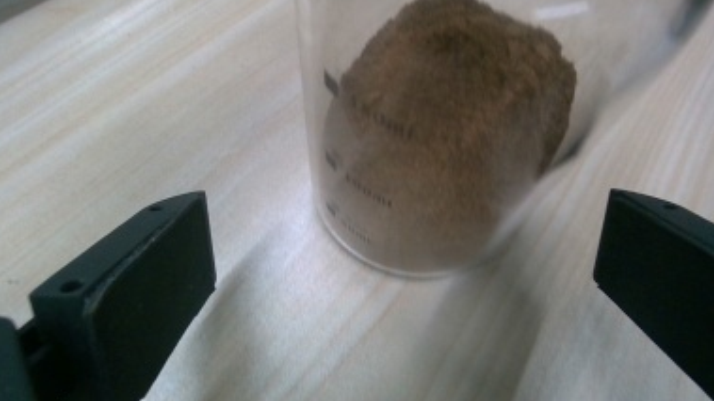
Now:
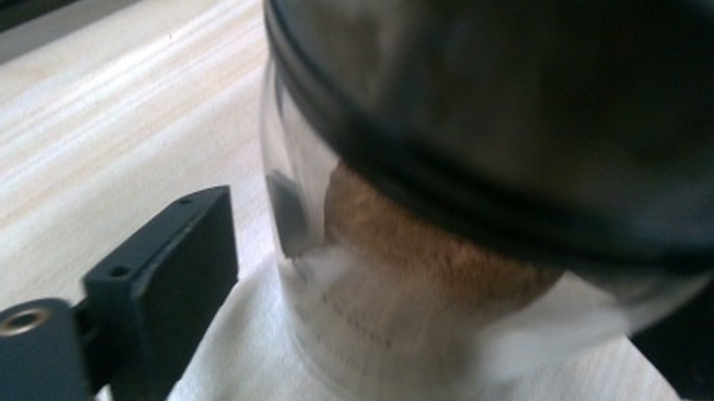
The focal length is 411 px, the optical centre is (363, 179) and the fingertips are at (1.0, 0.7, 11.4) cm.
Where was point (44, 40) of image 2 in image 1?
out of view
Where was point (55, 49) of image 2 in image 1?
out of view
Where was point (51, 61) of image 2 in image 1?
out of view
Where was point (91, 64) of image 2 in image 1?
[119, 2]
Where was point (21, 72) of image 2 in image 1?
[56, 10]
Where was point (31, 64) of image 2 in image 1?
[63, 4]
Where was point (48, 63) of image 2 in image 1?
[80, 1]
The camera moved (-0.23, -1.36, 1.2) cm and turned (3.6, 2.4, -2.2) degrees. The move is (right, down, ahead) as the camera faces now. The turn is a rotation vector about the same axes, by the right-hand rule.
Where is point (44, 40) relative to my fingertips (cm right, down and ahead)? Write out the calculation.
Match in image 1: out of view, so can't triangulate
Depth by eye: about 12.9 cm
Right of the camera: about -10.2 cm
Down from the camera: about -4.4 cm
From the fingertips = (right, down, depth) - fingertips = (-10.2, -4.4, 12.9) - (1.0, 0.7, 11.4) = (-11.2, -5.1, 1.5) cm
Is that point where the fingertips would close? no
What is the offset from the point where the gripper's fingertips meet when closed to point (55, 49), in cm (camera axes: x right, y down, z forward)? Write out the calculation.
Match in image 1: out of view, so can't triangulate
Depth by eye: about 12.7 cm
Right of the camera: about -9.7 cm
Down from the camera: about -4.1 cm
From the fingertips = (right, down, depth) - fingertips = (-9.7, -4.1, 12.7) - (1.0, 0.7, 11.4) = (-10.7, -4.8, 1.3) cm
Is that point where the fingertips would close? no
